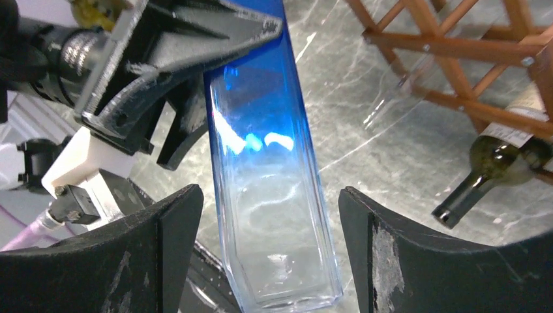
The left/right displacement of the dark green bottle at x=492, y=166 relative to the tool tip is 26.2 cm right.
